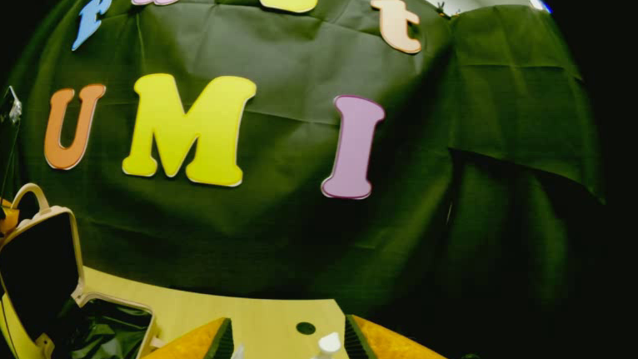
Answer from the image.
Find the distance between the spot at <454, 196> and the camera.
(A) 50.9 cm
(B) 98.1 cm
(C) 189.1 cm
(B) 98.1 cm
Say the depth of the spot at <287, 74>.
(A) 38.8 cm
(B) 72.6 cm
(B) 72.6 cm
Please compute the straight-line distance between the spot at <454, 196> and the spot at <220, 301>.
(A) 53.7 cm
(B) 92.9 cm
(B) 92.9 cm
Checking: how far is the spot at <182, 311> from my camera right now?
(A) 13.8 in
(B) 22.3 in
(B) 22.3 in
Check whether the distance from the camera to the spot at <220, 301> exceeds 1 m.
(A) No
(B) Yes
(A) No
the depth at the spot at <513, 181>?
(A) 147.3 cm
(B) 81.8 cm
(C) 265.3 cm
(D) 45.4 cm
(B) 81.8 cm
